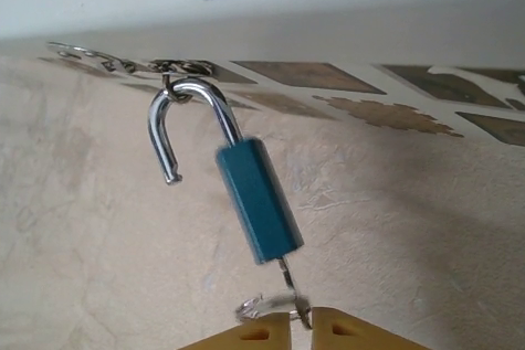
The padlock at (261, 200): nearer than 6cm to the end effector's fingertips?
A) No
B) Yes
B
